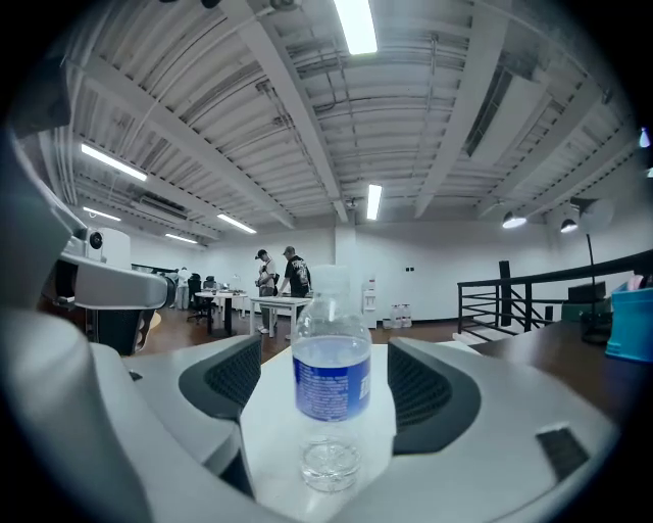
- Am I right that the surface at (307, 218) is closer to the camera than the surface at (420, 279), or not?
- No
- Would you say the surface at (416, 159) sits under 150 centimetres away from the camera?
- No
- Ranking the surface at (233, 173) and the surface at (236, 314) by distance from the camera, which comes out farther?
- The surface at (236, 314)
